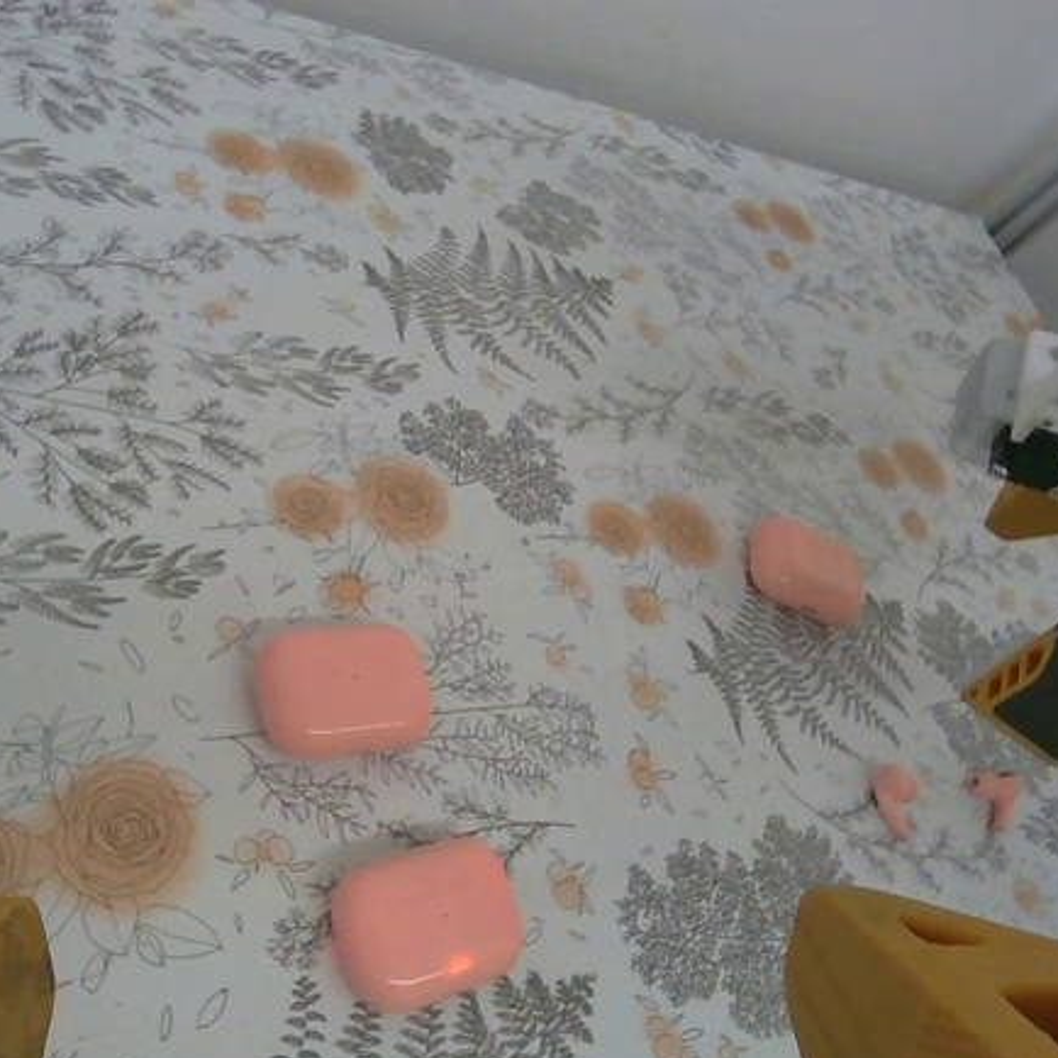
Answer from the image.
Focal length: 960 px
A puck slides from the salmon-pink charging case at column 808, row 571 horizontally toward the right border of the image. Will it go over the image's central vertical line?
No
If the photo were rotated a quarter turn clockwise, would the earbud at column 893, row 786 end up nearer the bottom or top?
Bottom
If the salmon-pink charging case at column 808, row 571 were pushed sideways toward the image's nearest edge, would it go left or right?
Right
